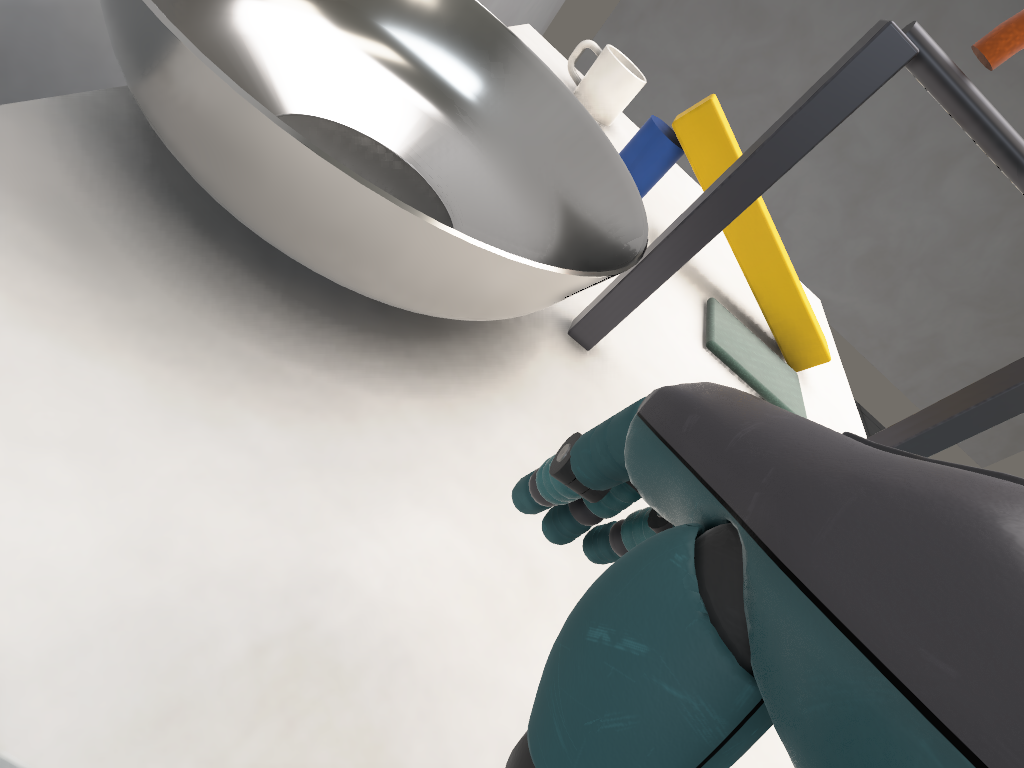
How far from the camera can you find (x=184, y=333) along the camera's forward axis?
0.828 ft

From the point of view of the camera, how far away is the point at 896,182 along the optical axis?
4009 mm

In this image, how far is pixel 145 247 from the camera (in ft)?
0.873

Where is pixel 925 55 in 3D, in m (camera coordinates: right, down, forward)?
(0.222, -0.176, 0.298)

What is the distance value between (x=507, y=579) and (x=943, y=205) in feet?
16.556

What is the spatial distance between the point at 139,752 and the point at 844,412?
85.1cm

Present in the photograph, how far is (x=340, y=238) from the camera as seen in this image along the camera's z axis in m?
0.236

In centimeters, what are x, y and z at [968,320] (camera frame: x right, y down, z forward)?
(359.5, -50.0, 437.6)

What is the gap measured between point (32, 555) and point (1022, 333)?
5.855 metres

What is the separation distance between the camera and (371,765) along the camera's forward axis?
19.9 cm

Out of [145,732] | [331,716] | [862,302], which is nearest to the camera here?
[145,732]

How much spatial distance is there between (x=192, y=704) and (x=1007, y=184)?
17.325ft

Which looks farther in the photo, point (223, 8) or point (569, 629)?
point (223, 8)

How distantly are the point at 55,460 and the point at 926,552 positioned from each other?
246 mm

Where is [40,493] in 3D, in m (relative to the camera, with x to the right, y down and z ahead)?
(-0.159, 0.037, 0.187)

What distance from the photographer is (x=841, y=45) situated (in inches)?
144.76

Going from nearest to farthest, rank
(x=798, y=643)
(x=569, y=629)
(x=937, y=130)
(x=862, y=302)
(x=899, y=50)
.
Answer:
(x=798, y=643) → (x=569, y=629) → (x=899, y=50) → (x=937, y=130) → (x=862, y=302)

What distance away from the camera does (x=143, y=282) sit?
0.255 metres

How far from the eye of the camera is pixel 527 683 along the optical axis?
253 millimetres

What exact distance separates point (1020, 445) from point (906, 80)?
10.836ft

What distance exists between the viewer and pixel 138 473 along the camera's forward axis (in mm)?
208

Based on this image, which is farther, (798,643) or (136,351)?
(136,351)

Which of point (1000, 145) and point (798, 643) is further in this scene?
point (1000, 145)
